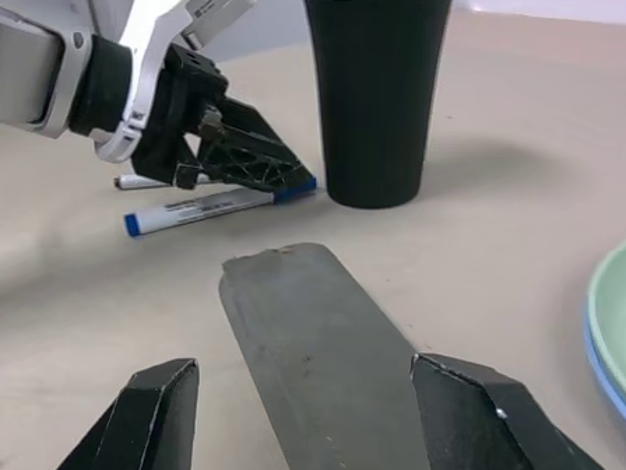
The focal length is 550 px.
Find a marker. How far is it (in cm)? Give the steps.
Position in the image: (200, 209)
Edge pixels: (126, 226), (316, 181)
Size in pixels = √((316 - 126)² + (226 - 181)²) = 195 px
Physical size ≈ 12.3 cm
Depth = focal length × physical size / size in pixels = 550 × 12.3 / 195 = 34.7 cm
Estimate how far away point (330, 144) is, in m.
0.324
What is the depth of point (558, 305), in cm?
24.0
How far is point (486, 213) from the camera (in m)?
0.313
